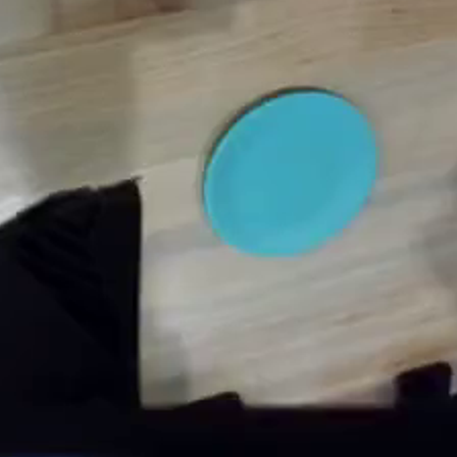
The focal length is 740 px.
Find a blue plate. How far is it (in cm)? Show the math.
Location: (294, 158)
Opposite edges: (225, 239), (355, 109)
Size in pixels = sqrt((355 - 225)^2 + (239 - 109)^2) = 184 px
Real size ≈ 11.4 cm
Depth = focal length * real size / size in pixels = 740 * 11.4 / 184 = 45.8 cm
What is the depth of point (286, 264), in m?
0.50
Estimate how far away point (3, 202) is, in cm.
43.1
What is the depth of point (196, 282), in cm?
49.2
